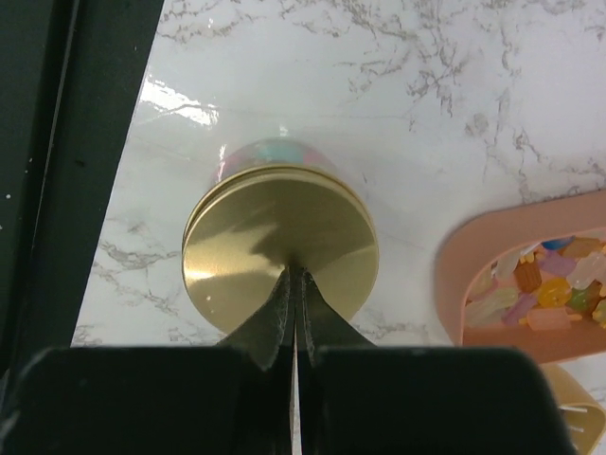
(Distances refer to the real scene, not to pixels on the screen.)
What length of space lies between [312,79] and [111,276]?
0.536 feet

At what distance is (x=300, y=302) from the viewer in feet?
0.352

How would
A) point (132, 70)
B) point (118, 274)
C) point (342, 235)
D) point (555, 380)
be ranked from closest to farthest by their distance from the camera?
1. point (342, 235)
2. point (132, 70)
3. point (118, 274)
4. point (555, 380)

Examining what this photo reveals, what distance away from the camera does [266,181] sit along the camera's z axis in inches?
5.30

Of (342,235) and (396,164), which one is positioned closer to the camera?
(342,235)

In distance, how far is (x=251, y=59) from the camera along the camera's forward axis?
0.177 metres

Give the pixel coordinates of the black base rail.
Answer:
(76, 142)

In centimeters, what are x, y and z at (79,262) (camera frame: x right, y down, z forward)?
(-13.3, 2.0, 21.9)

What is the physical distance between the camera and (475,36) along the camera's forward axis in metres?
0.183

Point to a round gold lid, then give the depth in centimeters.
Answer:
(280, 248), 14.7 centimeters

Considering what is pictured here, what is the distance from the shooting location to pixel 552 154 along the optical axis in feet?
0.714

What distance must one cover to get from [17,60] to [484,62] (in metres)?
0.223

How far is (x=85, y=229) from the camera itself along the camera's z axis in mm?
211

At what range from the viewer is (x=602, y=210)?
0.204 meters

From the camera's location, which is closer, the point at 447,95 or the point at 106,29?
the point at 106,29

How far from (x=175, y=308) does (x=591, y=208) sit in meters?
0.256

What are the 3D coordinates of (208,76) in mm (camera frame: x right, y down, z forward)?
(-45, -73, 178)

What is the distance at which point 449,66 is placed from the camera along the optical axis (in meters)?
0.188

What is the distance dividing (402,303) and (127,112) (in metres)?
0.206
